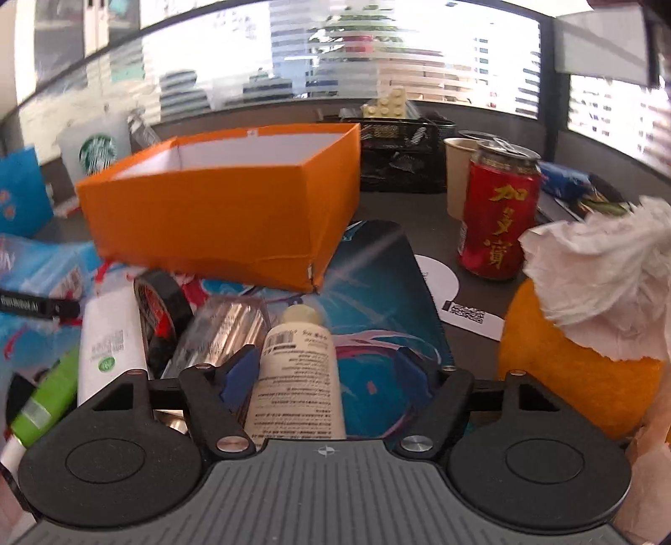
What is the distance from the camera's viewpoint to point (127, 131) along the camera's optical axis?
417 millimetres

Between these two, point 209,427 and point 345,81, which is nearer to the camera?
point 209,427

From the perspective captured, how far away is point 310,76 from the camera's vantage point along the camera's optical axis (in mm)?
453

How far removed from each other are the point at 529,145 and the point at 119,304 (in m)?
0.647

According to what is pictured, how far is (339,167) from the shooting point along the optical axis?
0.272 m

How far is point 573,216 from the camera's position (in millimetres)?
268

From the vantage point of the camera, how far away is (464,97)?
0.435m

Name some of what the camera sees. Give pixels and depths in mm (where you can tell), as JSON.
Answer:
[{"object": "cream tube", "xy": [300, 377]}, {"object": "red can", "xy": [496, 218], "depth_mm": 218}, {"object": "green marker", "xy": [45, 398]}, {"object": "silvery packet", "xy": [218, 330]}, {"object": "white bottle", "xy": [111, 340], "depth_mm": 175}]

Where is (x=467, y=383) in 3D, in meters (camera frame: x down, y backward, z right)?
(0.030, -0.080, 0.042)

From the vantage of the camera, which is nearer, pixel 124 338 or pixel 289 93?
pixel 124 338

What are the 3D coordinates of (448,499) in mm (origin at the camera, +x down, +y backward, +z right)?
(37, -40, 21)

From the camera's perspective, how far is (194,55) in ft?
1.432

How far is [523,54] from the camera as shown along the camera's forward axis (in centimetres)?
35.8

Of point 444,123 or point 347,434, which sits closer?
point 347,434

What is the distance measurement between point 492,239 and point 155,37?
0.665m

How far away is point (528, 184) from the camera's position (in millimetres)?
194

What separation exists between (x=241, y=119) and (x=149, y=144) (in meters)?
0.173

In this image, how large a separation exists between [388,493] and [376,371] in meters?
0.146
